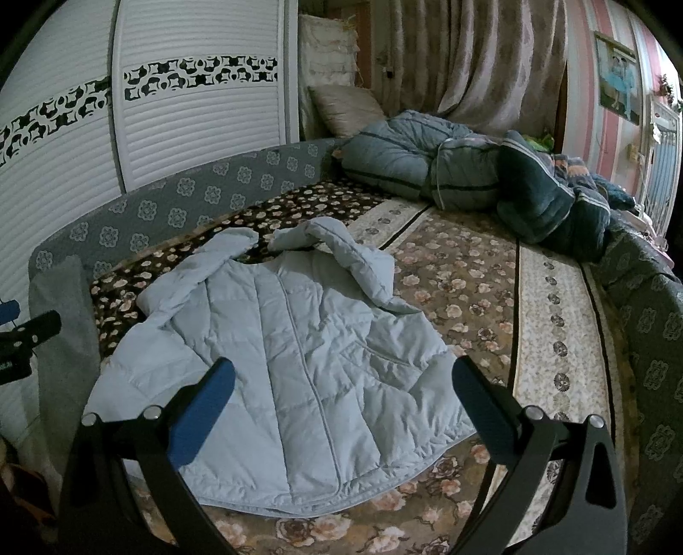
Taking the pale blue quilted jacket @ column 299, row 363 as the closer one, how much farther is the spot at pixel column 299, row 317? Answer in centimetres. Roughly is fine. It may not be in the frame, in which case answer "n/a".
7 cm
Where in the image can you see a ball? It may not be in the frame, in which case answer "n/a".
n/a
Find a bed. Give the pixel, then the depth in centimetres. It may not be in the frame, in which case answer "n/a".
column 555, row 308, 55 cm
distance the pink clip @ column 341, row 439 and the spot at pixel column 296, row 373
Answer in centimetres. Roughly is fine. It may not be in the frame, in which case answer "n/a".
n/a
